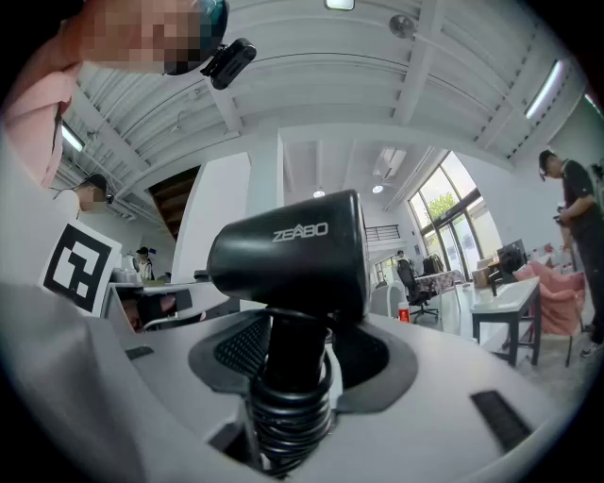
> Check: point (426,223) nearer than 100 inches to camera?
nope
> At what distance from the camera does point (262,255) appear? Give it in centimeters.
9.3 centimeters
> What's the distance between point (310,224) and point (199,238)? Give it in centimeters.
148.3 centimeters
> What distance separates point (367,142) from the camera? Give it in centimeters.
384.5 centimeters
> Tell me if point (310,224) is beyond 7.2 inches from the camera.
nope
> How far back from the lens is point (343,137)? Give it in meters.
1.292 meters
